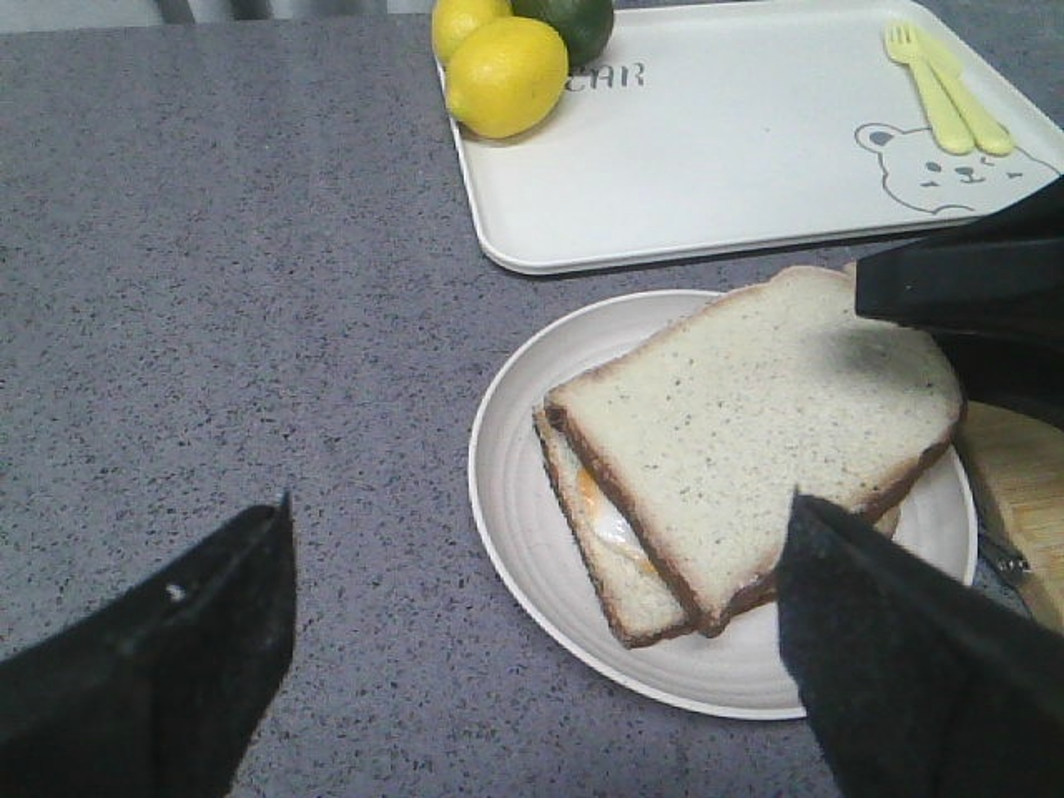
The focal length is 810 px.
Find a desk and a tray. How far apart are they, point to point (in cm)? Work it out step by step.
Desk: at (215, 283), depth ≈ 42.6 cm
Tray: at (717, 152), depth ≈ 50.9 cm
Gap in the image plane ≈ 29.4 cm
Depth gap = 50.9 - 42.6 = 8.3 cm
Straight-line distance = sqrt(gap in the image plane^2 + depth gap^2) = sqrt(29.4^2 + 8.3^2) = 30.5 cm
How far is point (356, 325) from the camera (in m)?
0.41
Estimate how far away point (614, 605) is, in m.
0.29
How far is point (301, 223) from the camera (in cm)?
45.9
